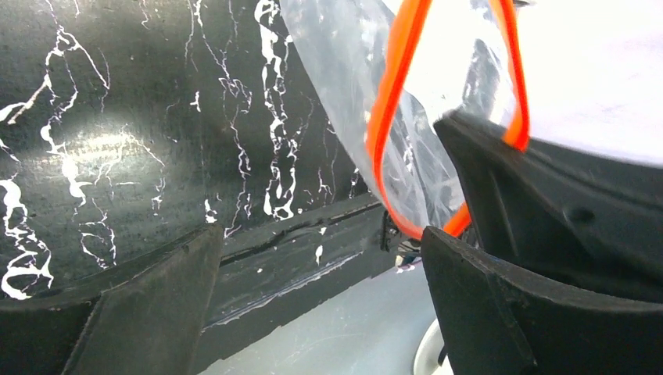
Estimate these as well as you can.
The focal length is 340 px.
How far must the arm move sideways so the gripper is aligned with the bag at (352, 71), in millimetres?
right 31

